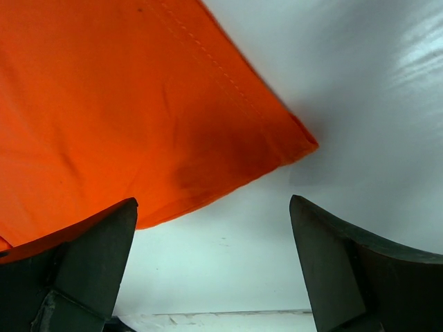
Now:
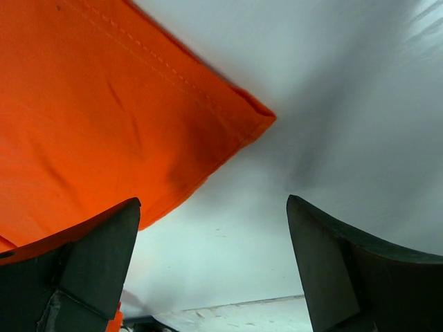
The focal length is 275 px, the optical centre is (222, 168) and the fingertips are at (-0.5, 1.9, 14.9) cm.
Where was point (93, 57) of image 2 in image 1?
[157, 60]
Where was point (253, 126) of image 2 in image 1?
[298, 150]
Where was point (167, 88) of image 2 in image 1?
[224, 102]
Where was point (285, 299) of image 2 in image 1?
[268, 313]
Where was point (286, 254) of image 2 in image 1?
[284, 269]
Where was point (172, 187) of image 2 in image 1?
[193, 192]
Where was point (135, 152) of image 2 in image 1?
[166, 154]
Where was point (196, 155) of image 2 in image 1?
[230, 166]
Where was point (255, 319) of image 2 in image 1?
[231, 330]
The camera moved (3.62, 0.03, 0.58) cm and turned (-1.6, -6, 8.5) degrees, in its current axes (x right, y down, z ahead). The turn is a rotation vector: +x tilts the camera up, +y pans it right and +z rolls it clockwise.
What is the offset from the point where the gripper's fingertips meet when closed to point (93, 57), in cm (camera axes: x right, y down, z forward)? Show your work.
Match in image 1: (157, 60)
Lens distortion: small
With the camera's turn undone = (157, 60) rotated by (1.6, 6, -8.5) degrees = (171, 62)
Shift in x = 171 - 93 = 78 px
Pixels from centre = 171 - 222 = -51 px
Depth = (focal length * move right - pixels from centre * move ahead) / shift = (275 * 3.62 - (-51) * 0.58) / 78 = (995.5 - (-29.58)) / 78 = 1025.08 / 78 = 13.1 cm
Right of the camera = (x - centre x) * depth / focal length = (93 - 222) * 13.1 / 275 = -6.1 cm
Down from the camera = (y - centre y) * depth / focal length = (57 - 168) * 13.1 / 275 = -5.3 cm
Offset = (right, down, depth) - fingertips = (-6.1, -5.3, 13.1) - (-0.5, 1.9, 14.9) = (-5.6, -7.2, -1.8) cm
Would the fingertips close on that exact spot? no
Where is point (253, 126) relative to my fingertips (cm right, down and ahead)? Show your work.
Match in image 1: (298, 150)
Lens distortion: small
With the camera's turn undone = (298, 150) rotated by (1.6, 6, -8.5) degrees = (326, 128)
Shift in x = 326 - 253 = 73 px
Pixels from centre = 326 - 222 = 104 px
Depth = (focal length * move right - pixels from centre * move ahead) / shift = (275 * 3.62 - 104 * 0.58) / 73 = (995.5 - 60.32) / 73 = 935.18 / 73 = 12.8 cm
Right of the camera = (x - centre x) * depth / focal length = (253 - 222) * 12.8 / 275 = 1.4 cm
Down from the camera = (y - centre y) * depth / focal length = (126 - 168) * 12.8 / 275 = -2.0 cm
Offset = (right, down, depth) - fingertips = (1.4, -2.0, 12.8) - (-0.5, 1.9, 14.9) = (1.9, -3.9, -2.1) cm
Would the fingertips close on that exact spot? no
